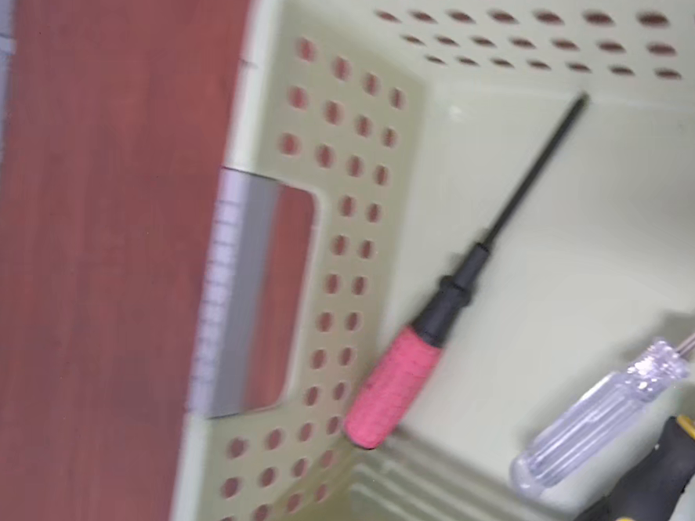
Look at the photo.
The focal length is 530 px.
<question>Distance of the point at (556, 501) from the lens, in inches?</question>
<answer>About 7.2 in.</answer>
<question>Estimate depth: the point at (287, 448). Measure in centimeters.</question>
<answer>I'd estimate 21.6 cm.</answer>
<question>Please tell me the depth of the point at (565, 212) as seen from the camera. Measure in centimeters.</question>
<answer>Around 18.9 cm.</answer>
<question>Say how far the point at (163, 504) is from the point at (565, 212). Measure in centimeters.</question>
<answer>~29.9 cm</answer>
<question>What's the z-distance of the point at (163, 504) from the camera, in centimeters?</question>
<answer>It's 35.4 cm away.</answer>
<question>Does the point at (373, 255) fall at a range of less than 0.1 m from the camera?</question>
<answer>no</answer>
